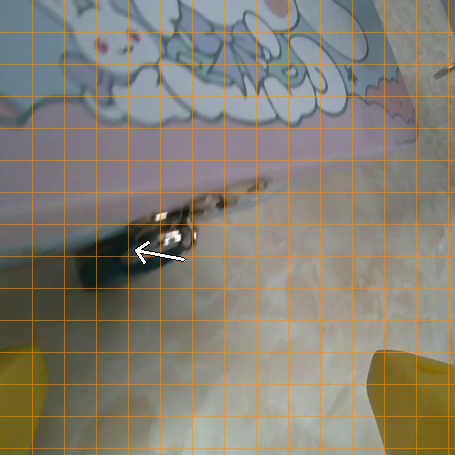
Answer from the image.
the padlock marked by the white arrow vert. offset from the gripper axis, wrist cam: Up 2.7 centimetres.
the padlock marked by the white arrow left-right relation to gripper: Left.
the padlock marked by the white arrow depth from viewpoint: 9.2 centimetres.
